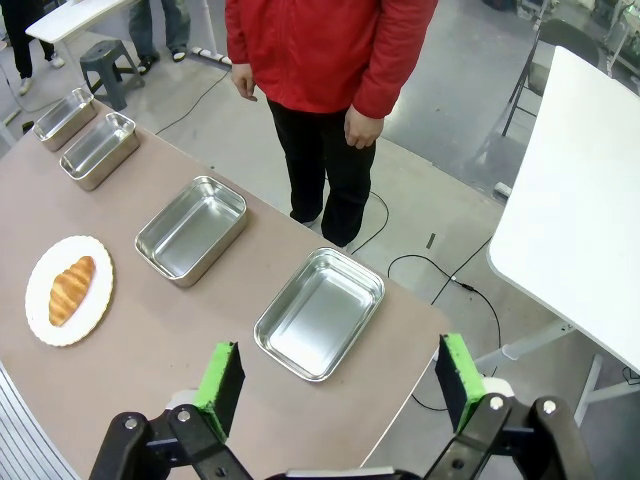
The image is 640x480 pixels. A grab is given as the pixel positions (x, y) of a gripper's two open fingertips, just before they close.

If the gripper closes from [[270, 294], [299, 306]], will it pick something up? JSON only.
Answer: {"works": true}

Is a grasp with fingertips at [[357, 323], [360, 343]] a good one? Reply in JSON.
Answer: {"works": false, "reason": "off_balance"}

